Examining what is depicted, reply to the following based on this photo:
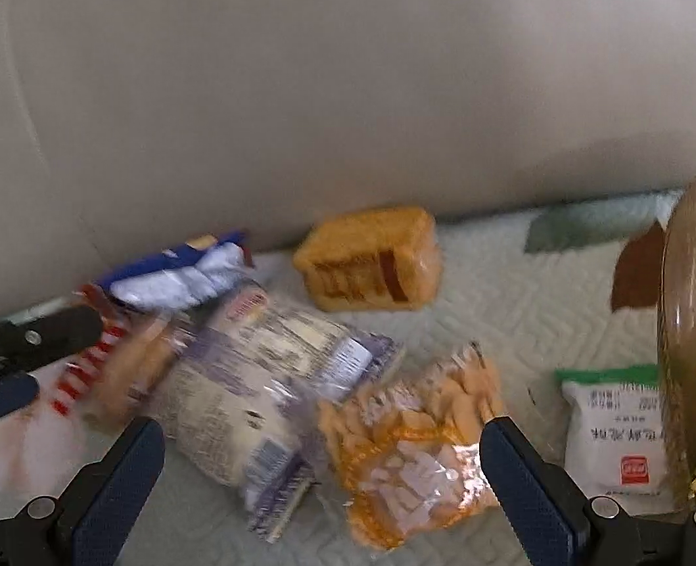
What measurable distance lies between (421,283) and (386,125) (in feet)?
0.337

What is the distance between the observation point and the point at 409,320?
25.5 centimetres

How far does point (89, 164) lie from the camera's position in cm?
27.6

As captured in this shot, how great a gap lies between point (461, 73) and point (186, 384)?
0.252m

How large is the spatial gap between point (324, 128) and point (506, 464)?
0.223m

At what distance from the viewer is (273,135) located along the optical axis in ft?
0.841

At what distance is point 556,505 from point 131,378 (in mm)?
251

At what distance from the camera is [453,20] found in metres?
0.201

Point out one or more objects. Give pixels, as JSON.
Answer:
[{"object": "green-white packet", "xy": [616, 435]}, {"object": "purple-white packet", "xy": [268, 396]}, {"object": "orange cracker bag", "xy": [413, 448]}]

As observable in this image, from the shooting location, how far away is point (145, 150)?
267mm

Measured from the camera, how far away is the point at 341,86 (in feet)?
0.763

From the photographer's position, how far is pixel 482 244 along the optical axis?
276mm

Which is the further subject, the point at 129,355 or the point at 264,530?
the point at 129,355

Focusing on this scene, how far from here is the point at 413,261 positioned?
24.5cm

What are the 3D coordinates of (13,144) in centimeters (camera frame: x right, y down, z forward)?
(-30.0, -13.0, 26.1)

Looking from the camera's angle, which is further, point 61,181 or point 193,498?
point 61,181

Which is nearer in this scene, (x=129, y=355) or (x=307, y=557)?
(x=307, y=557)

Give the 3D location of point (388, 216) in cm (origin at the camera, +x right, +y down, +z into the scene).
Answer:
(2.8, -4.5, 27.6)
